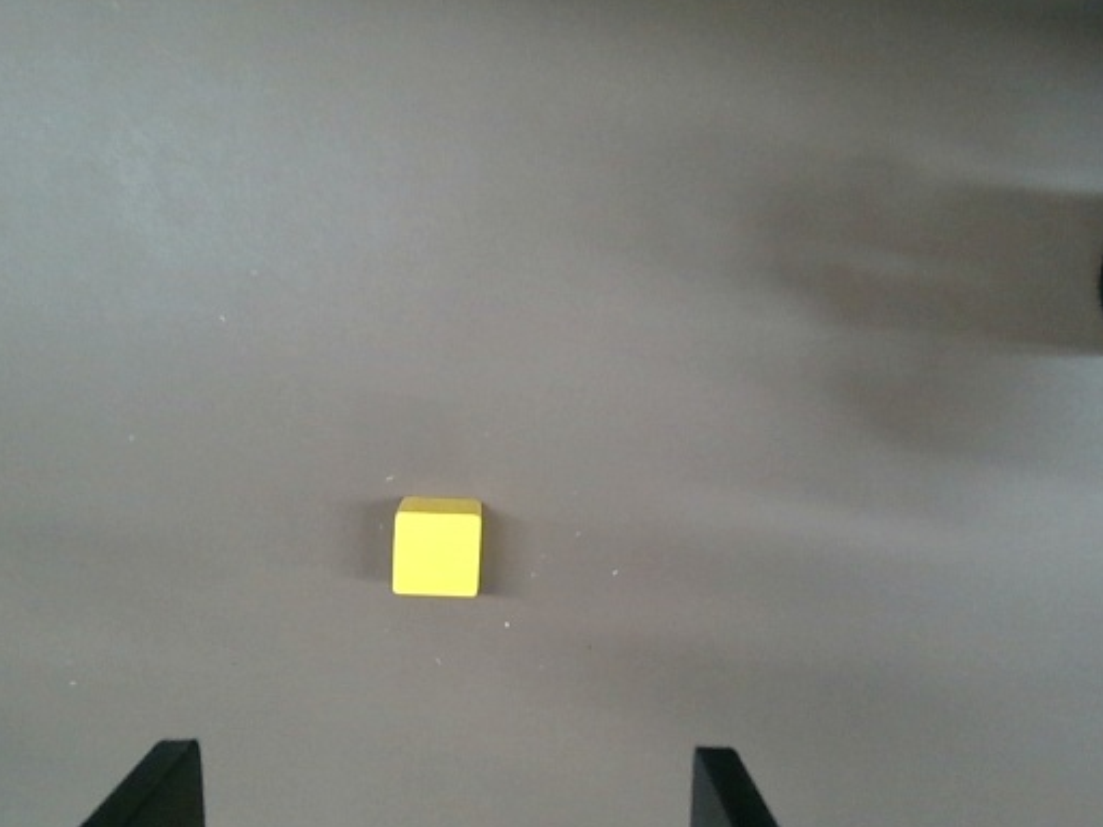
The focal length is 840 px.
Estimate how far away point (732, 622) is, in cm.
54.2
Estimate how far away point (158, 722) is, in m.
0.550
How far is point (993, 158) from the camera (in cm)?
50.3
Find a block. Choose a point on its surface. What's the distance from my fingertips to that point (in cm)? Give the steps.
Where the fingertips would meet: pixel (455, 767), depth ≈ 16.4 cm
Block: pixel (434, 530), depth ≈ 48.2 cm
Ahead = object depth - fingertip depth = 48.2 - 16.4 = 31.8 cm
Right of the fingertips ≈ -3.3 cm
Down from the fingertips ≈ -2.1 cm
Total distance = sqrt(ahead^2 + right^2 + down^2) = sqrt(31.8^2 + (-3.3)^2 + (-2.1)^2) = 32.0 cm
